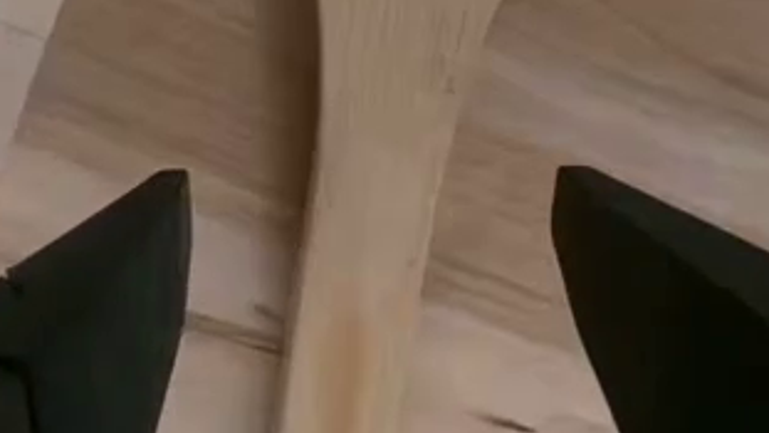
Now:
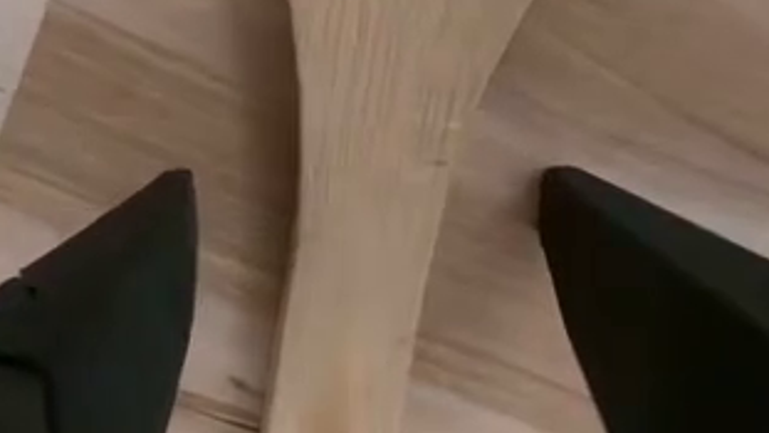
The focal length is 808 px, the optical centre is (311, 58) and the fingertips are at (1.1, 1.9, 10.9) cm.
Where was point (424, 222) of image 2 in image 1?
[432, 153]
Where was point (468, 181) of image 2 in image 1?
[475, 116]
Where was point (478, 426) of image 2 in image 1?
[480, 340]
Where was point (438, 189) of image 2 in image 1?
[447, 122]
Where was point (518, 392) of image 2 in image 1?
[514, 306]
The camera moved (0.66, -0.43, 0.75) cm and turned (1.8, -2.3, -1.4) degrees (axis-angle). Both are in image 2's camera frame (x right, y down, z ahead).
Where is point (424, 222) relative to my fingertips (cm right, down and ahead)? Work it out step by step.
Same point in image 1: (432, 153)
Lens distortion: small
Corrected for the turn = (432, 153) rotated by (-1.8, 2.3, 1.4) degrees = (463, 183)
Shift in x = 463 - 424 = 39 px
Pixels from centre = 463 - 311 = 152 px
Depth = (focal length * move right - pixels from centre * move ahead) / shift = (808 * 0.66 - 152 * 0.75) / 39 = (533.28 - 114) / 39 = 419.28 / 39 = 10.8 cm
Right of the camera = (x - centre x) * depth / focal length = (424 - 311) * 10.8 / 808 = 1.5 cm
Down from the camera = (y - centre y) * depth / focal length = (222 - 58) * 10.8 / 808 = 2.2 cm
Offset = (right, down, depth) - fingertips = (1.5, 2.2, 10.8) - (1.1, 1.9, 10.9) = (0.4, 0.3, -0.1) cm
Would closing now pinch that exact spot? yes
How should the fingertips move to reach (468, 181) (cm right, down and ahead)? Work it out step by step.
Same point in image 1: (475, 116)
Lens distortion: small
Corrected for the turn = (475, 116) rotated by (-1.8, 2.3, 1.4) degrees = (508, 147)
Shift in x = 508 - 468 = 40 px
Pixels from centre = 508 - 311 = 197 px
Depth = (focal length * move right - pixels from centre * move ahead) / shift = (808 * 0.66 - 197 * 0.75) / 40 = (533.28 - 147.75) / 40 = 385.53 / 40 = 9.6 cm
Right of the camera = (x - centre x) * depth / focal length = (468 - 311) * 9.6 / 808 = 1.9 cm
Down from the camera = (y - centre y) * depth / focal length = (181 - 58) * 9.6 / 808 = 1.5 cm
Offset = (right, down, depth) - fingertips = (1.9, 1.5, 9.6) - (1.1, 1.9, 10.9) = (0.8, -0.4, -1.3) cm
Would closing now pinch that exact spot? yes
